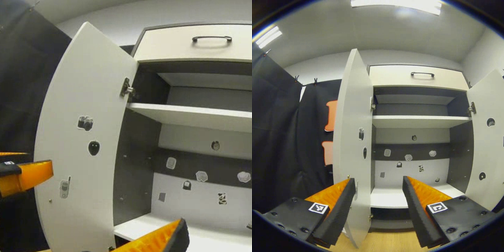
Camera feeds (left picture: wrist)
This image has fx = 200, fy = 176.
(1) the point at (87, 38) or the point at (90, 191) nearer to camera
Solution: the point at (87, 38)
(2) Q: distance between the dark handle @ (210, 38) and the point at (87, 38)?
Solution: about 0.328 m
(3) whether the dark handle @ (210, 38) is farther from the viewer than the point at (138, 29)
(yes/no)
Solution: no
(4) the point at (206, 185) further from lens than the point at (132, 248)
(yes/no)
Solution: yes
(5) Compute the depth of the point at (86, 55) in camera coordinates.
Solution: about 0.423 m
